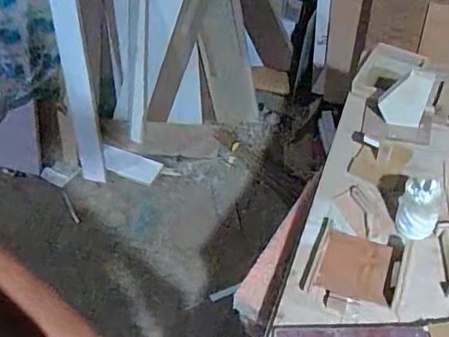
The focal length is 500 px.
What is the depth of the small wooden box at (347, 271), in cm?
79.8
